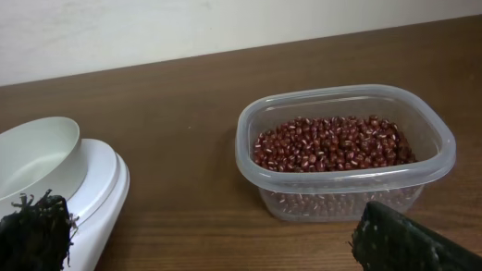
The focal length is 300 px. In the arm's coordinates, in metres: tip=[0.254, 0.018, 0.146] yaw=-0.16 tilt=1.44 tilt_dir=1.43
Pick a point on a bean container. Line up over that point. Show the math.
Bean container: at (326, 196)
Spot straight below the gripper: below the picture
Offset right in the picture: about 0.059 m
Offset up in the picture: about 0.090 m
Picture right, in the arm's axes = (cos(yaw), sin(yaw)) = (cos(-0.16), sin(-0.16)) = (0.987, -0.159)
Picture up, in the arm's axes = (-sin(yaw), cos(yaw)) = (0.159, 0.987)
Move = offset right * picture right + offset up * picture up = 0.059 * (0.987, -0.159) + 0.090 * (0.159, 0.987) = (0.073, 0.079) m
Goal = tip + move = (0.254, 0.018) + (0.073, 0.079) = (0.327, 0.097) m
Distance to move = sqrt(0.073^2 + 0.079^2) = 0.108 m
Lined up already (within 0.02 m)? 0.108 >= 0.02, so no
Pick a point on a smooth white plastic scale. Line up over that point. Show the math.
Smooth white plastic scale: at (95, 203)
Spot straight below the gripper: below the picture
Offset right in the picture: about -0.140 m
Offset up in the picture: about 0.124 m
Picture right, in the arm's axes = (cos(yaw), sin(yaw)) = (cos(-0.16), sin(-0.16)) = (0.987, -0.159)
Picture up, in the arm's axes = (-sin(yaw), cos(yaw)) = (0.159, 0.987)
Move = offset right * picture right + offset up * picture up = -0.140 * (0.987, -0.159) + 0.124 * (0.159, 0.987) = (-0.118, 0.145) m
Goal = tip + move = (0.254, 0.018) + (-0.118, 0.145) = (0.136, 0.163) m
Distance to move = sqrt((-0.118)^2 + 0.145^2) = 0.187 m
Lined up already (within 0.02 m)? 0.187 >= 0.02, so no
